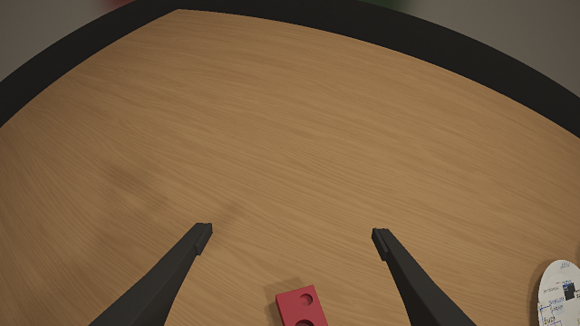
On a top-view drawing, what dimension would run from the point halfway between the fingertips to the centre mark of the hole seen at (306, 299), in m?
0.023

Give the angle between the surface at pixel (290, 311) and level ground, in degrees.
0

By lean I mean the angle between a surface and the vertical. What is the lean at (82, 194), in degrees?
90

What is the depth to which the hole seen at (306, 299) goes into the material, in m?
0.009

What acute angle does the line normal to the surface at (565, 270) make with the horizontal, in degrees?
56

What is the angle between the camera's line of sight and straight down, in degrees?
41

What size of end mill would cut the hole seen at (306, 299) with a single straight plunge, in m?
0.013

